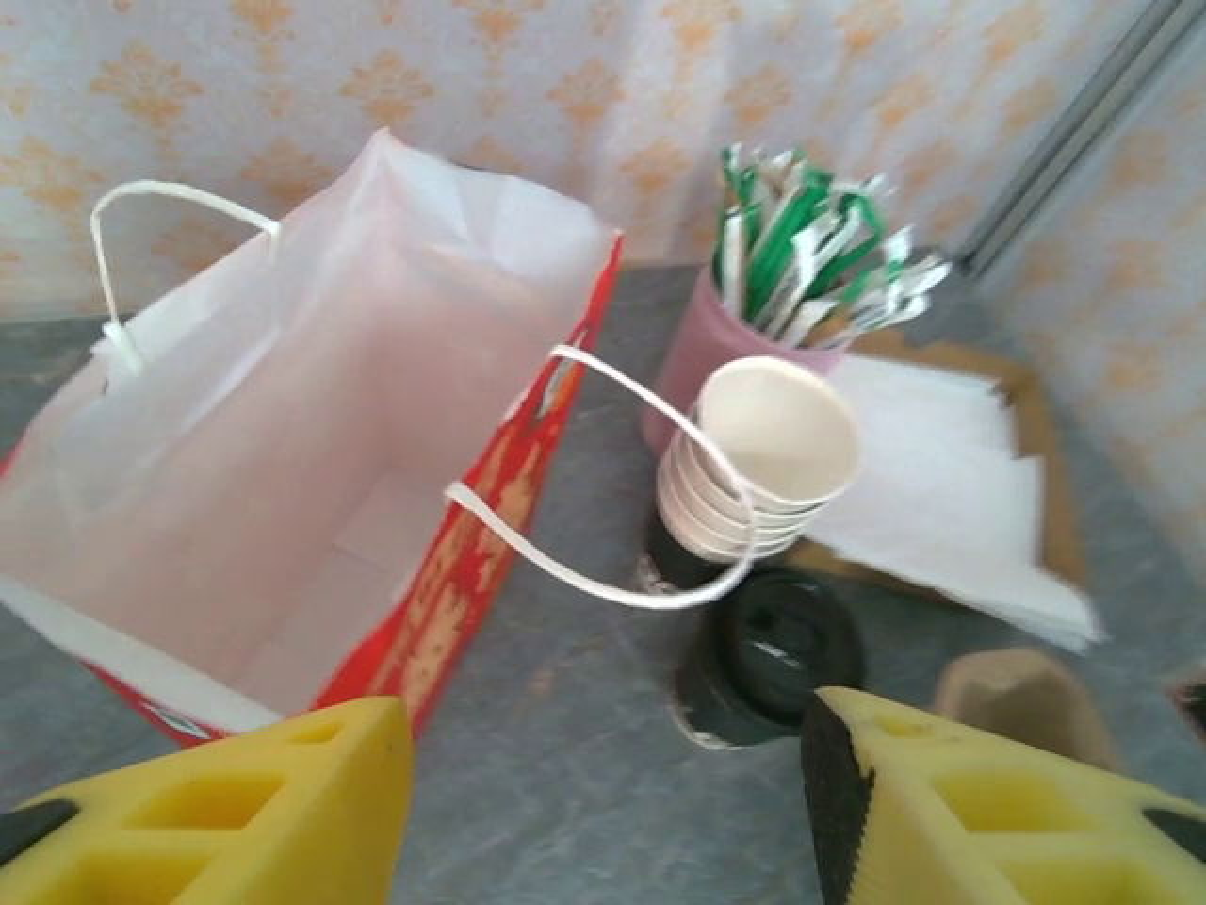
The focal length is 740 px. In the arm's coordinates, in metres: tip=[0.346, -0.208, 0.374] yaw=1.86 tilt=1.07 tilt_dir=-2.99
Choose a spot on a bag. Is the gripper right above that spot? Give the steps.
Bag: at (232, 532)
Where the gripper would land: below the picture
Gap right in the picture ≈ -0.119 m
Gap up in the picture ≈ 0.136 m
Picture right, in the arm's axes = (cos(yaw), sin(yaw)) = (cos(1.86), sin(1.86)) = (-0.285, 0.958)
Picture up, in the arm's axes = (-sin(yaw), cos(yaw)) = (-0.958, -0.285)
Move = gap right · picture right + gap up · picture up = -0.119 · (-0.285, 0.958) + 0.136 · (-0.958, -0.285) = (-0.096, -0.153) m
Goal = tip + move = (0.346, -0.208) + (-0.096, -0.153) = (0.250, -0.361) m
Length of the move = √((-0.096)² + (-0.153)²) = 0.181 m
Lined up (within 0.02 m)? 0.181 ≥ 0.02, so no
